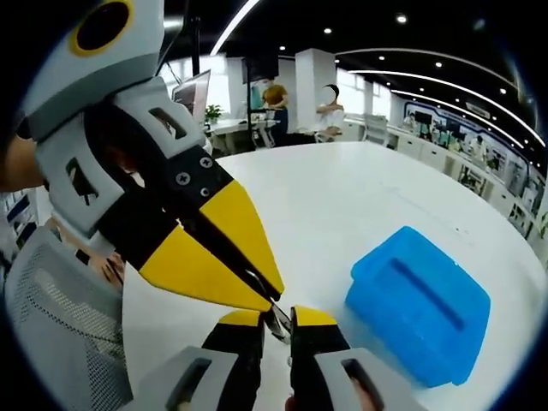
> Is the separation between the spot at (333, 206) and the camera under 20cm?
no
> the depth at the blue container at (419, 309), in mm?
143mm
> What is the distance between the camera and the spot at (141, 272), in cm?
4.3cm
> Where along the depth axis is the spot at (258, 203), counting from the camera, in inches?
13.6in
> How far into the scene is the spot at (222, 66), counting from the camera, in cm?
301.1cm
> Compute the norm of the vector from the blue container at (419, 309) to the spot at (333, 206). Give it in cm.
23.7cm
